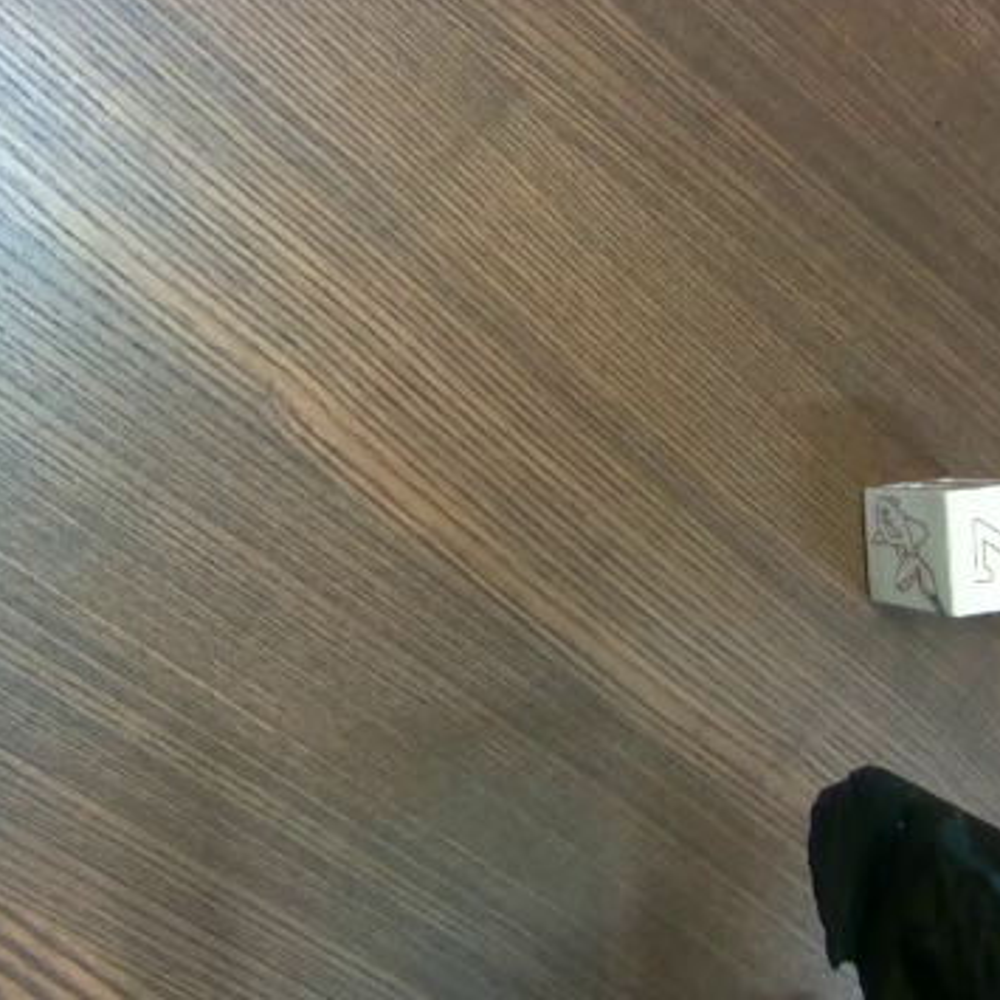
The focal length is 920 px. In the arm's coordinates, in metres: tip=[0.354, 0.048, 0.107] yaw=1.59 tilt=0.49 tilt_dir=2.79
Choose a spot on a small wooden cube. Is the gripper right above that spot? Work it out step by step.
Small wooden cube: at (953, 530)
Spot straight below the gripper: (296, 637)
Error right in the picture ≈ 0.150 m
Error up in the picture ≈ 0.026 m
Picture right, in the arm's axes = (cos(yaw), sin(yaw)) = (cos(1.59), sin(1.59)) = (-0.019, 1.000)
Picture up, in the arm's axes = (-sin(yaw), cos(yaw)) = (-1.000, -0.019)
Move = error right × picture right + error up × picture up = 0.150 × (-0.019, 1.000) + 0.026 × (-1.000, -0.019) = (-0.029, 0.150) m
Goal = tip + move = (0.354, 0.048) + (-0.029, 0.150) = (0.325, 0.198) m
Distance to move = √((-0.029)² + 0.150²) = 0.153 m
Lined up (within 0.02 m)? 0.153 ≥ 0.02, so no
